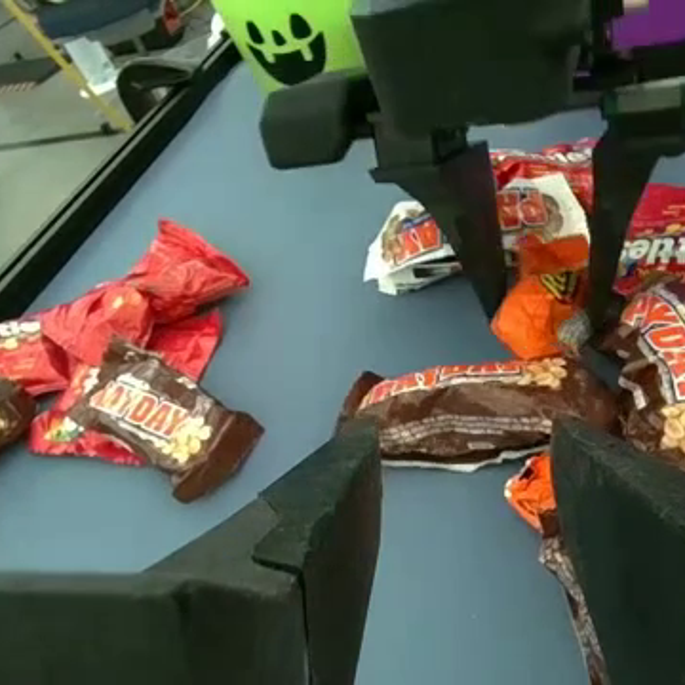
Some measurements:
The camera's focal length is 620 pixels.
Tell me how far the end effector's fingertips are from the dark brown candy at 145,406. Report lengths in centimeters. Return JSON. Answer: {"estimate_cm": 18.1}
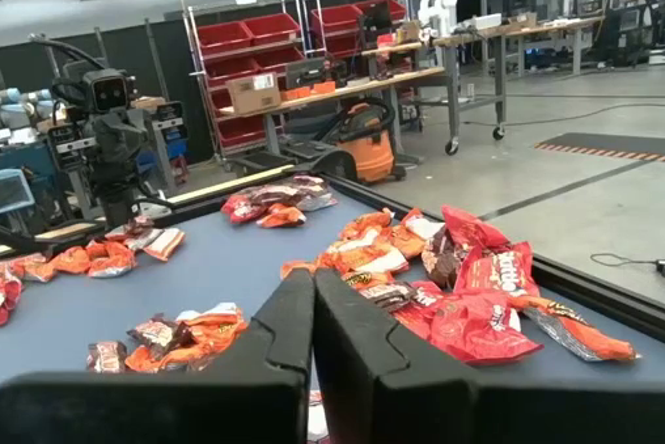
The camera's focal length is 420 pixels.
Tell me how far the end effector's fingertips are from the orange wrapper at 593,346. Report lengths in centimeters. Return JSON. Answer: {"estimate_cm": 28.4}
